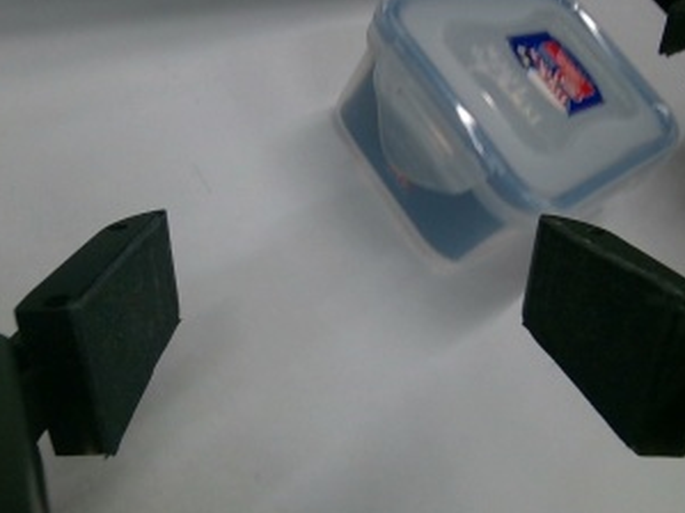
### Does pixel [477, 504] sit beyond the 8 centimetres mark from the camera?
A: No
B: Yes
B

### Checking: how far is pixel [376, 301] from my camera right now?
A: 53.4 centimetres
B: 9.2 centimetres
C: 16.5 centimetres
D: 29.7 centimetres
C

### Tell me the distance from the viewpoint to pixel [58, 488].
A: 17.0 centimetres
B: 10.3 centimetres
B

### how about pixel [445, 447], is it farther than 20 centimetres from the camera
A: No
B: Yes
A

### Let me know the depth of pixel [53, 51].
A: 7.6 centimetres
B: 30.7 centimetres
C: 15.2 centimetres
C

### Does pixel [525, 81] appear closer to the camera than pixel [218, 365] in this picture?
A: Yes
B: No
B

